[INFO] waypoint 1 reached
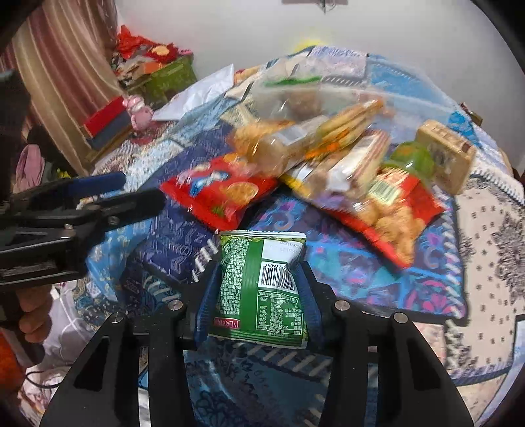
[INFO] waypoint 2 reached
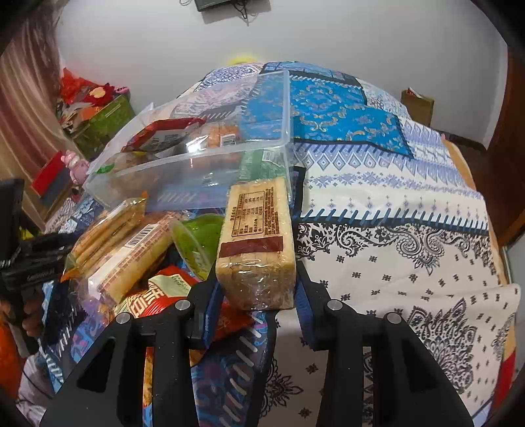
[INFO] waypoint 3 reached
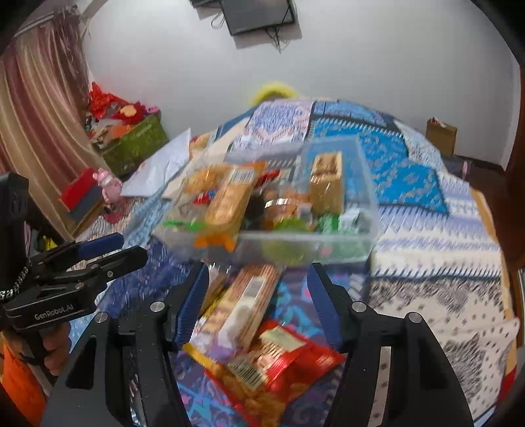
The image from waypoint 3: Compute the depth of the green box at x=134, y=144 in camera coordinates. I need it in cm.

From where the picture was taken, the green box at x=134, y=144 is about 124.1 cm away.

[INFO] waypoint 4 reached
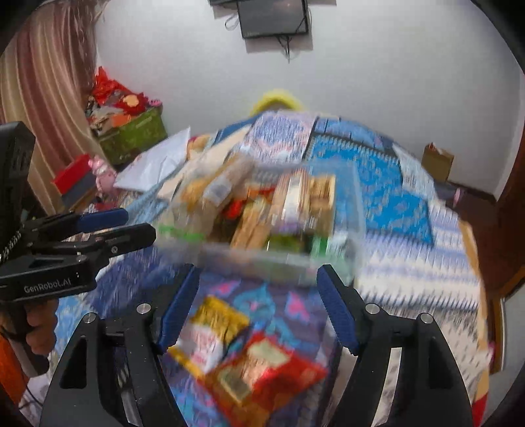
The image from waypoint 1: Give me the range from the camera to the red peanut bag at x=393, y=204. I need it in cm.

Looking through the camera, the red peanut bag at x=393, y=204 is about 11.5 cm away.

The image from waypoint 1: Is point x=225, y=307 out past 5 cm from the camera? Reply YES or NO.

YES.

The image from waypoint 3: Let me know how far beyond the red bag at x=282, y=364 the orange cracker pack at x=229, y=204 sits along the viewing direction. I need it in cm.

Depth-wise, the orange cracker pack at x=229, y=204 exceeds the red bag at x=282, y=364 by 6.7 cm.

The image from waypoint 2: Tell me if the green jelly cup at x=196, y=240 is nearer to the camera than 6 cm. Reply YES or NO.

NO.

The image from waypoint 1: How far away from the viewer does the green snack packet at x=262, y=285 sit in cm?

The z-distance from the camera to the green snack packet at x=262, y=285 is 10.1 cm.

